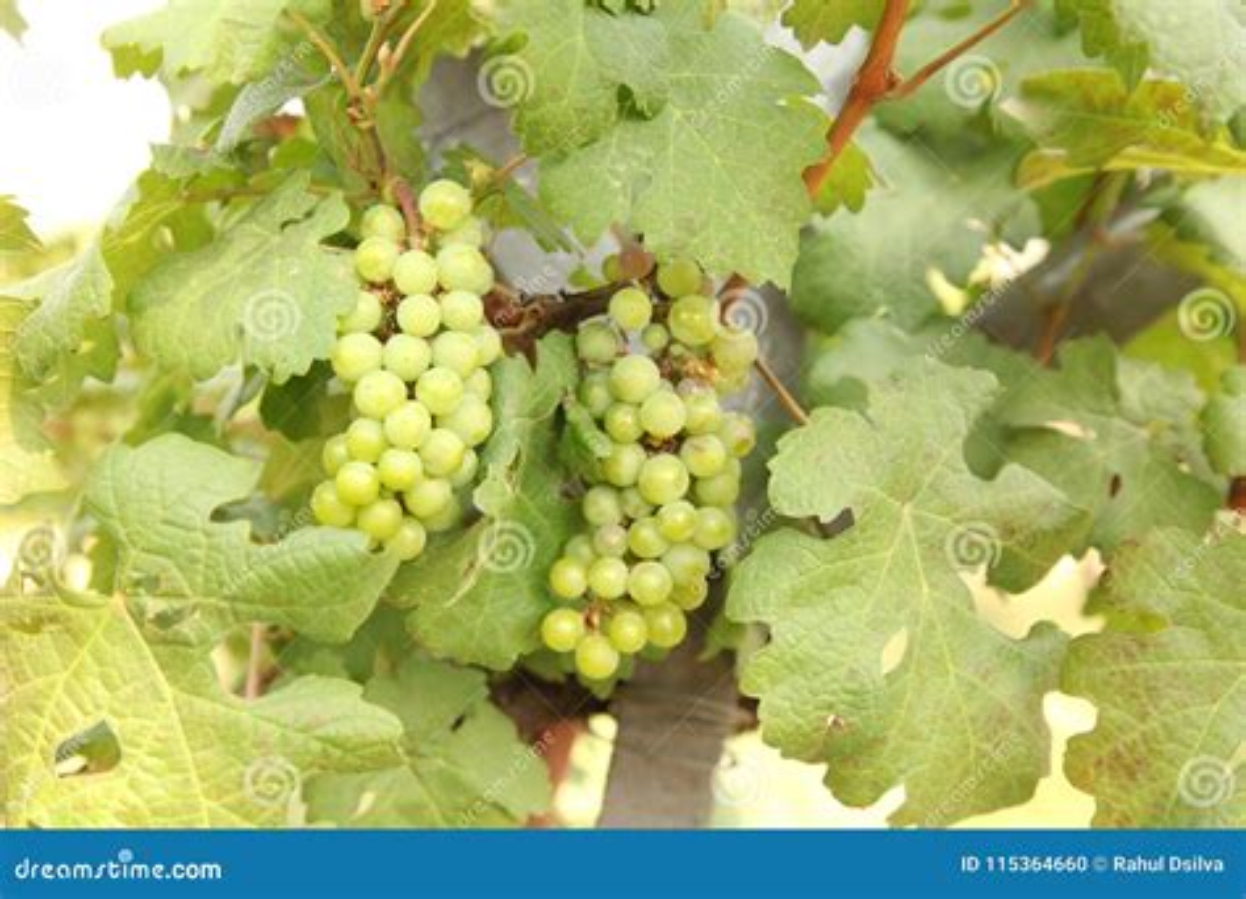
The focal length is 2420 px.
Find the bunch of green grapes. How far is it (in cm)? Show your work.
Pixel: (653, 471)
Endpoints: (605, 676), (690, 266)
Apparent size = sqrt((690 - 605)^2 + (676 - 266)^2) = 419 px
Actual size: about 13.9 cm
Distance from the camera = focal length * actual size / apparent size = 2420 * 13.9 / 419 = 80.3 cm
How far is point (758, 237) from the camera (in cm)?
77.0
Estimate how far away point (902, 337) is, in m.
0.94
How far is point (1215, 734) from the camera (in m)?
0.79
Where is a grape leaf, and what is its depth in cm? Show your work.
Pixel: (902, 600)
Endpoints: (892, 379), (918, 821)
Apparent size = sqrt((918 - 892)^2 + (821 - 379)^2) = 443 px
Actual size: about 14.6 cm
Distance from the camera = focal length * actual size / apparent size = 2420 * 14.6 / 443 = 79.8 cm
